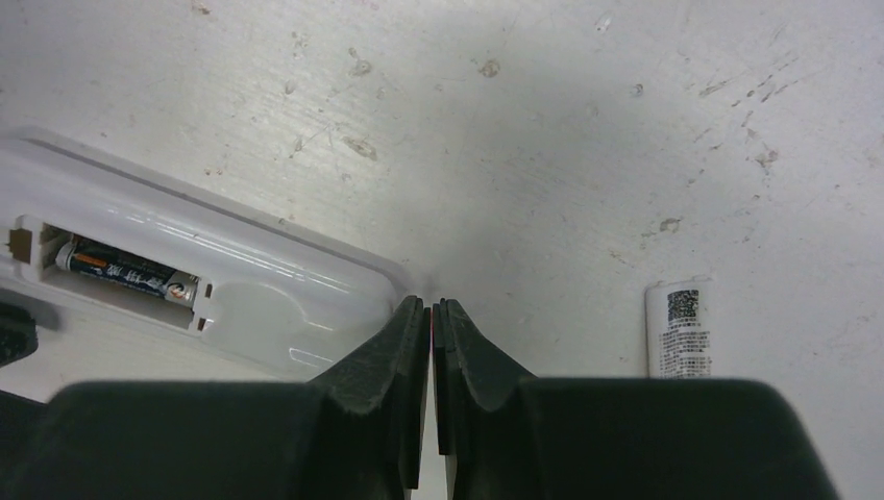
(1) To tow the remote control over to the battery near (124,272), which way should the robot drag it, left or right?
Solution: left
(2) If the arm picks up objects in order from the left of the image to the right, which does it grab first, the remote control or the battery near (124,272)?
Solution: the battery
